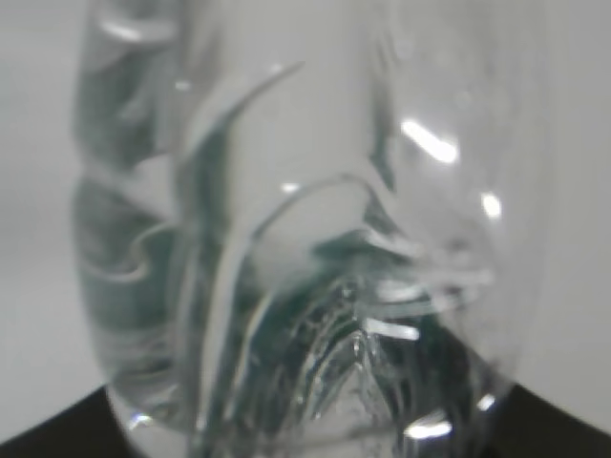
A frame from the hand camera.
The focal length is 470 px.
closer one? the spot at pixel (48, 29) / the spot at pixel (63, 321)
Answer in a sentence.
Between the spot at pixel (48, 29) and the spot at pixel (63, 321), the lens is nearest to the spot at pixel (48, 29).

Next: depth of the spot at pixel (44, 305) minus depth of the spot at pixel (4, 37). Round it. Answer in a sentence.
The spot at pixel (44, 305) is farther from the camera than the spot at pixel (4, 37) by 7 centimetres.

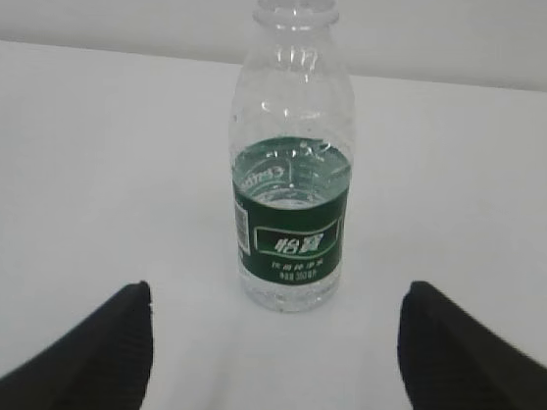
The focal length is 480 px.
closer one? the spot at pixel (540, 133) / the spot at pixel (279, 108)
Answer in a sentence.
Between the spot at pixel (540, 133) and the spot at pixel (279, 108), the lens is nearest to the spot at pixel (279, 108).

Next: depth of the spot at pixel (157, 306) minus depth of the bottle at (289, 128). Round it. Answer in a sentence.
The spot at pixel (157, 306) is farther from the camera than the bottle at (289, 128) by 8 centimetres.

